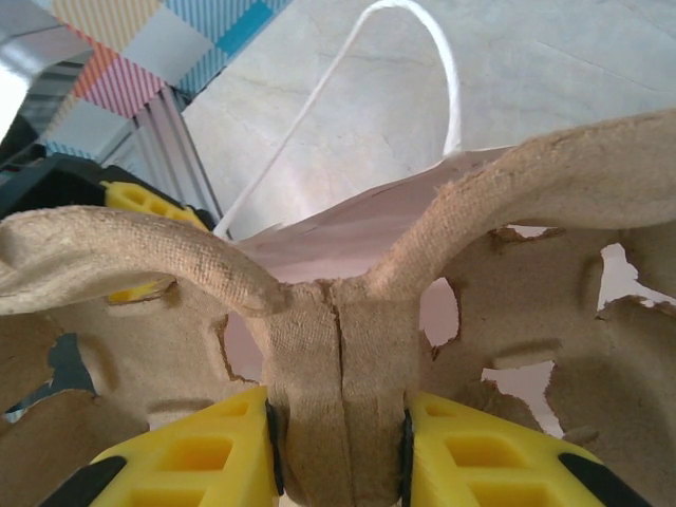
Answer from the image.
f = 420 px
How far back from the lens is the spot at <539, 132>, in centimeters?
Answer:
34.5 cm
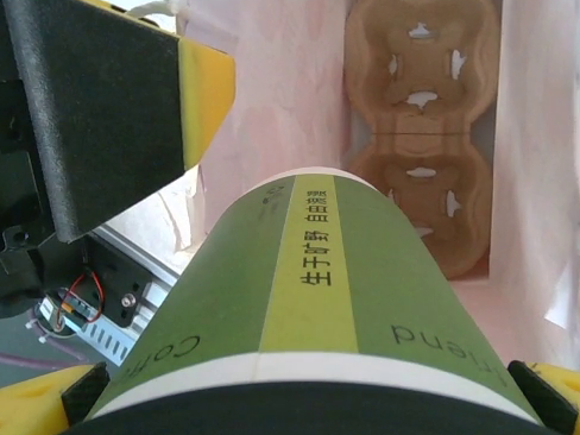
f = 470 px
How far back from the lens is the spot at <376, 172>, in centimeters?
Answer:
35.6 cm
